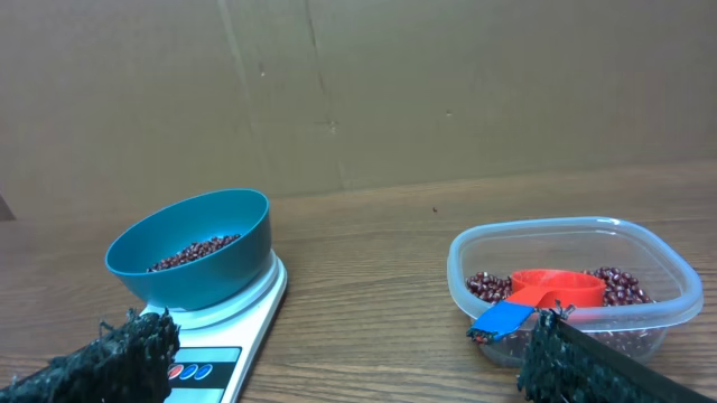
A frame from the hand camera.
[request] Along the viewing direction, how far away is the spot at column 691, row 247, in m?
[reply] 0.363
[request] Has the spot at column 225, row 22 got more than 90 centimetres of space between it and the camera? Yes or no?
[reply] no
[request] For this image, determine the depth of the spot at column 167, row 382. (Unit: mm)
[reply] 92
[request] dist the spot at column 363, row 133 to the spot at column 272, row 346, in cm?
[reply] 37.1
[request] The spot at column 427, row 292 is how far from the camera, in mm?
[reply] 375
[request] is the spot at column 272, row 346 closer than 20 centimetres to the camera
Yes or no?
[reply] no
